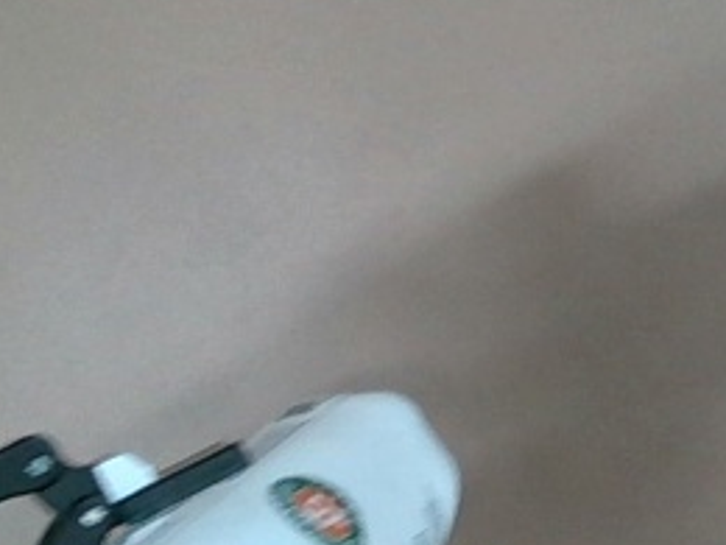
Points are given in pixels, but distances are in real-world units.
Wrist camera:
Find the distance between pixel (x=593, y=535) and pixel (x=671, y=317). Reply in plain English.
10.7 centimetres or so.
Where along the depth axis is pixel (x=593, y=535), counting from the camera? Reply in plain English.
Its depth is about 46.6 centimetres.
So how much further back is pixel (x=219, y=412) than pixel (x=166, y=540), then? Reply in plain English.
by 30.7 centimetres
